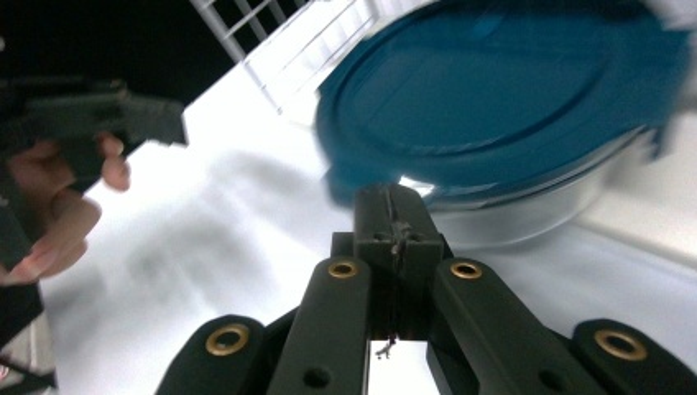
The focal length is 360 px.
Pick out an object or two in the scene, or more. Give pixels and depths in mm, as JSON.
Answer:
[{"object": "dark blue clip lid", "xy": [502, 99], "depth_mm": 152}]

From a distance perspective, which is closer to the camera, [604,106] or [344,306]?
[344,306]

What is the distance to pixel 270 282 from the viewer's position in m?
0.238

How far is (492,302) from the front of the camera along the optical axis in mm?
62

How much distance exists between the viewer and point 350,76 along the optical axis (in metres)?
0.203

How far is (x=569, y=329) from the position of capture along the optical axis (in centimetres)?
15.4

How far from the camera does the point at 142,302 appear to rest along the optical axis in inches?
10.93

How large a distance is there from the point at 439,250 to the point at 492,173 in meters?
0.069

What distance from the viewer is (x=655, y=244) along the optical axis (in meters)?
0.151

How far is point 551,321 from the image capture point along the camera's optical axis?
15.9 cm

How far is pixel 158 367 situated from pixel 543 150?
25.4 centimetres

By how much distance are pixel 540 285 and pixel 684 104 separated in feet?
0.398

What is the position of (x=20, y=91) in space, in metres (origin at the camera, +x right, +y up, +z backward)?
(-0.177, 0.057, -0.192)

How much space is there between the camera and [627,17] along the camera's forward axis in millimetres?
150

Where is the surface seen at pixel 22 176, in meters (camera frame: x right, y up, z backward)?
(-0.181, 0.011, -0.197)

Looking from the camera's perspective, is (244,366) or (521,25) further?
(521,25)

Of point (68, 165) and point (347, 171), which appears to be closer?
point (347, 171)

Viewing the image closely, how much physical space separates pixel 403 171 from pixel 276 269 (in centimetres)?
13.3
